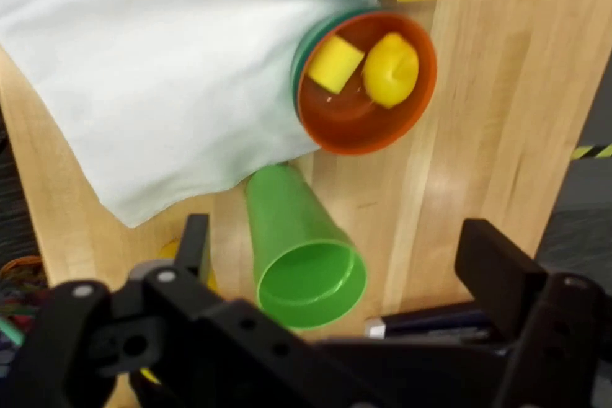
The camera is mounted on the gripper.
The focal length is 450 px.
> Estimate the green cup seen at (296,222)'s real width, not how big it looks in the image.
8.1 centimetres
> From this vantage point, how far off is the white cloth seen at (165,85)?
40.6 centimetres
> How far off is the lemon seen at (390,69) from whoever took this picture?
37.9 centimetres
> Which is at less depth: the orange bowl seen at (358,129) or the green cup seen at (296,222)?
The green cup
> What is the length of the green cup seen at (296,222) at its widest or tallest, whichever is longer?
15.3 centimetres
